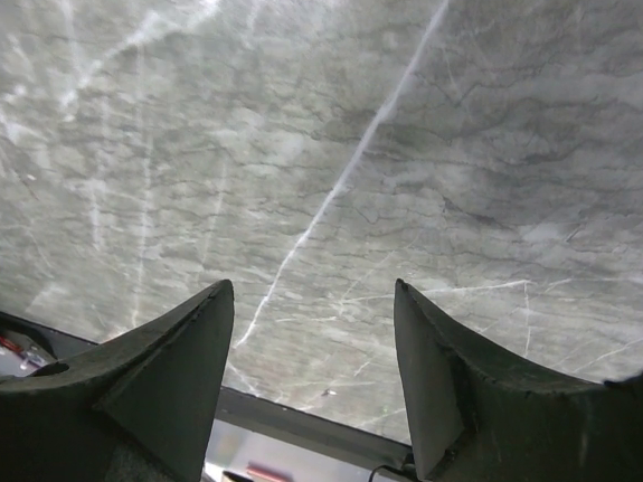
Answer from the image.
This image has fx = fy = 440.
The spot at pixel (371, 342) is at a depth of 25.4 cm.
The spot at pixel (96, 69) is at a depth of 15.7 cm.
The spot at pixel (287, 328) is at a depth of 27.5 cm.
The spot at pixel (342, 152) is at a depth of 15.1 cm.
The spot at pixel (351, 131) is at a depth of 14.3 cm.
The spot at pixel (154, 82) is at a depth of 15.3 cm.
